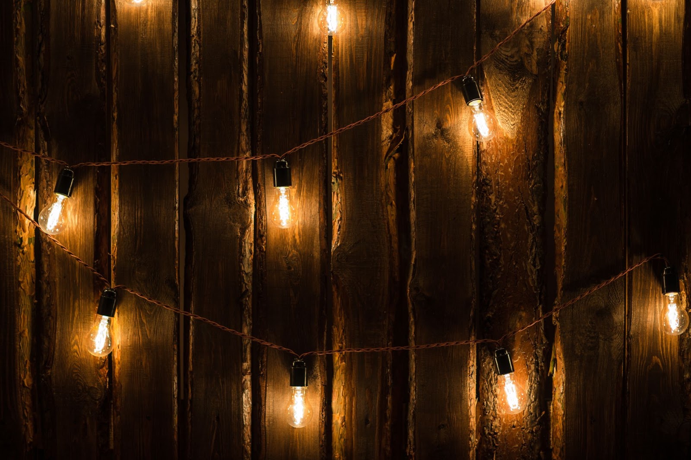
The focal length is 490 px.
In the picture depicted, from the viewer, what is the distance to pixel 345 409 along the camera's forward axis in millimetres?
2307

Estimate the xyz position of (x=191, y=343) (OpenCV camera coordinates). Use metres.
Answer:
(-0.72, 0.53, 2.28)

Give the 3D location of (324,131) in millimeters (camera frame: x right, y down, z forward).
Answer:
(-97, -453, 2250)

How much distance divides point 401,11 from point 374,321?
1.46 m

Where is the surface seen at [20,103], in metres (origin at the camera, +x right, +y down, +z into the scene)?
(-1.53, -0.60, 2.30)

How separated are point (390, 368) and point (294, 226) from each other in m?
0.80

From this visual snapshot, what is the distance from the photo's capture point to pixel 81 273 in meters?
2.28

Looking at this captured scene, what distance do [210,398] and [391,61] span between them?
5.86 feet

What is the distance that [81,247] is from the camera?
2.29 meters

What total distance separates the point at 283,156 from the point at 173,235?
629 mm

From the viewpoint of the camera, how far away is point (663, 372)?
2293 millimetres

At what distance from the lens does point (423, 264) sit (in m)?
2.24

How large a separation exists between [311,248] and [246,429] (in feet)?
2.97

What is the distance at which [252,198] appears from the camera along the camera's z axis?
2.28 m

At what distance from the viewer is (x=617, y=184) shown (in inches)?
89.2

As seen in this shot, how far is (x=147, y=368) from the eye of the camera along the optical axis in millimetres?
2281

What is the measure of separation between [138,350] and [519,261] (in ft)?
5.98

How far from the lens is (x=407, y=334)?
7.54 feet
